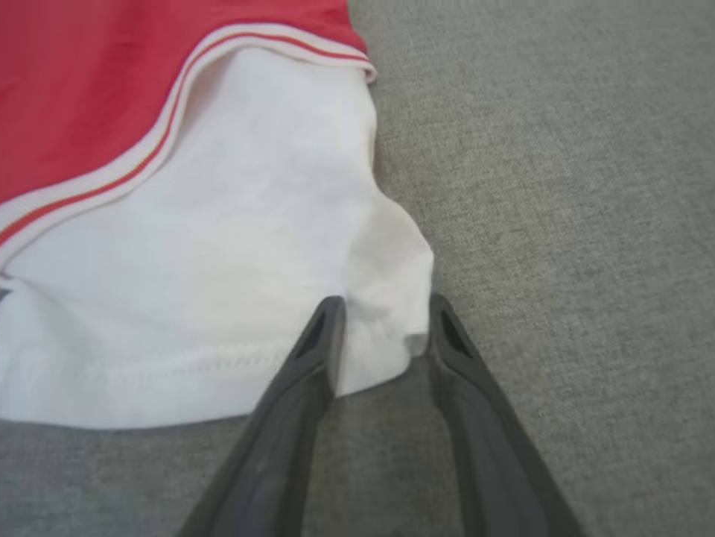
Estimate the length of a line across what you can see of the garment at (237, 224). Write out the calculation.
Actual span ≈ 10.0 cm
Edge pixels: (3, 297), (373, 182)
Apparent span = √((373 − 3)² + (297 − 182)²) = 387 px
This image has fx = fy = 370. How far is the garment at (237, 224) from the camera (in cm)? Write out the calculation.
Distance = focal length × actual span ÷ apparent span = 370 × 10.0 ÷ 387 = 9.6 cm
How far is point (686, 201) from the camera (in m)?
0.098
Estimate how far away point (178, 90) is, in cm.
10.6
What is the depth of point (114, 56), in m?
0.124
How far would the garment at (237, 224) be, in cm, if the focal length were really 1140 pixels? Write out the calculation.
Distance = focal length × actual span ÷ apparent span = 1140 × 10.0 ÷ 387 = 29.5 cm
